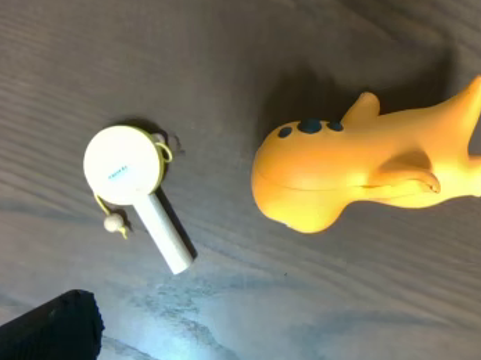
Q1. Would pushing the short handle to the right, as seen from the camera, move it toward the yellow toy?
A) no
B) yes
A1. B

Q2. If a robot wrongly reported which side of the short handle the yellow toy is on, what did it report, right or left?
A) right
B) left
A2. B

